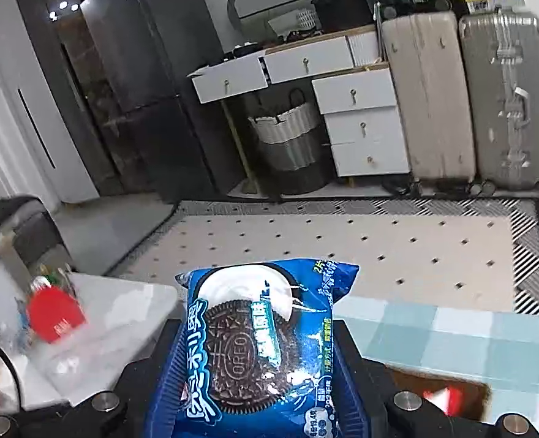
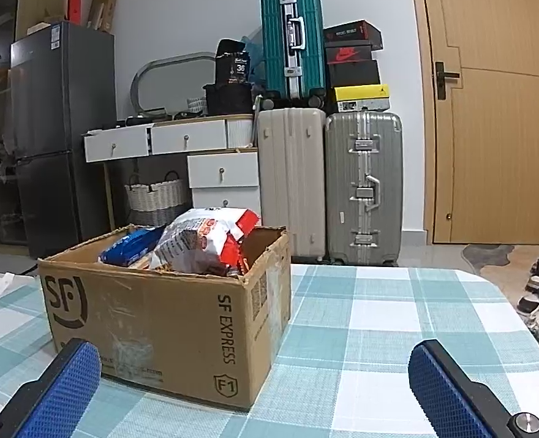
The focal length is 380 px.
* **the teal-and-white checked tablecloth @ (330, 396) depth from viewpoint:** 0.27 meters
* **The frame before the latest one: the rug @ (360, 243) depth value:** 1.44 meters
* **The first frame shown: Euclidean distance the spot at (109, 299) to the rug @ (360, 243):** 0.94 meters
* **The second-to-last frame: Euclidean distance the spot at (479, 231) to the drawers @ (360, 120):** 0.70 meters
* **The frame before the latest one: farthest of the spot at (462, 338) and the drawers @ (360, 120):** the drawers @ (360, 120)
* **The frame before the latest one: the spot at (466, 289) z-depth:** 1.03 meters
